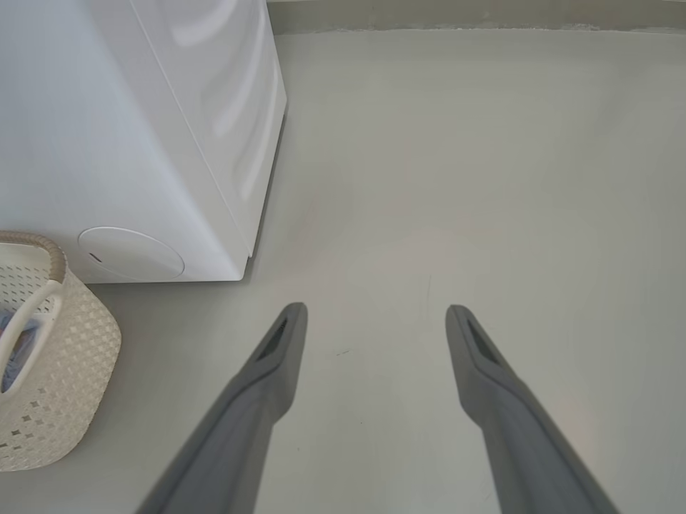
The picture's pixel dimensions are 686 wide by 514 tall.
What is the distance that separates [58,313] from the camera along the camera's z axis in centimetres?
29.2

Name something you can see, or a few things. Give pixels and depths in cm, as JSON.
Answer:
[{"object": "basket", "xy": [71, 357], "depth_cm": 31.0}, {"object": "round cap", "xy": [129, 253], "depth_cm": 35.4}]

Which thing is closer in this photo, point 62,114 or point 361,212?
point 62,114

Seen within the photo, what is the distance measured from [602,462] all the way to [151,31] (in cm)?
47.4

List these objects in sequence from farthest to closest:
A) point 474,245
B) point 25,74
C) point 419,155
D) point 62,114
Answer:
point 419,155
point 474,245
point 62,114
point 25,74

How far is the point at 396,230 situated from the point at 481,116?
0.271 metres

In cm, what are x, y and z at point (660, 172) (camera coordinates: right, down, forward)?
(43.9, -11.7, 44.7)

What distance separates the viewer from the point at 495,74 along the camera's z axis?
2.003 feet

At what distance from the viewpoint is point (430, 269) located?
399 millimetres

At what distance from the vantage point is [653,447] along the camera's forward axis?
27.1cm

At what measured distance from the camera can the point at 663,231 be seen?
0.393m

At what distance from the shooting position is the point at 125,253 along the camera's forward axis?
354mm

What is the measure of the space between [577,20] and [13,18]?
905 mm

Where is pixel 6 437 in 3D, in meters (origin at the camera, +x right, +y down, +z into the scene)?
(-0.247, 0.133, 0.256)

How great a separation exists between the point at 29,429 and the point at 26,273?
16.1cm

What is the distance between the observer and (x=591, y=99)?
1.801 feet

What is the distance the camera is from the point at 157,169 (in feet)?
0.877

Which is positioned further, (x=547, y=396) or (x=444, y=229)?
(x=444, y=229)
